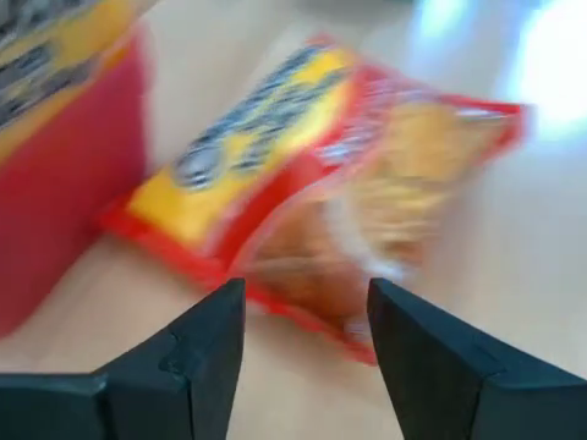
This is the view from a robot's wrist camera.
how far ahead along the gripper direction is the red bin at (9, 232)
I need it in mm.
around 12 millimetres
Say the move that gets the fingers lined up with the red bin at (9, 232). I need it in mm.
88 millimetres left, 13 millimetres up
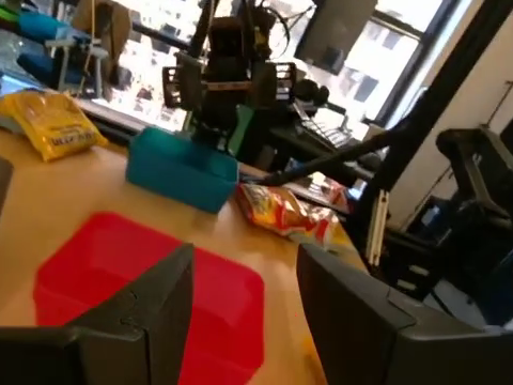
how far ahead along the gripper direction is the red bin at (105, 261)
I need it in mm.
around 214 millimetres
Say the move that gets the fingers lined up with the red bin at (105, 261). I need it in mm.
121 millimetres left, 129 millimetres down
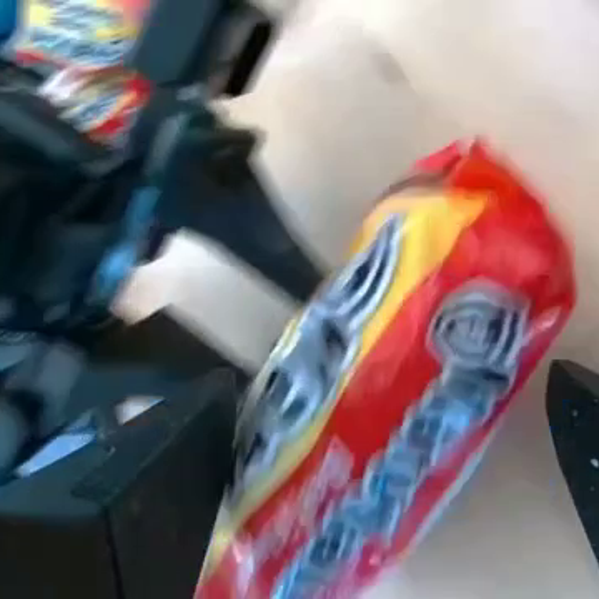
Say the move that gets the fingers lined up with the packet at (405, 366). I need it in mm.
1 millimetre right, 14 millimetres up
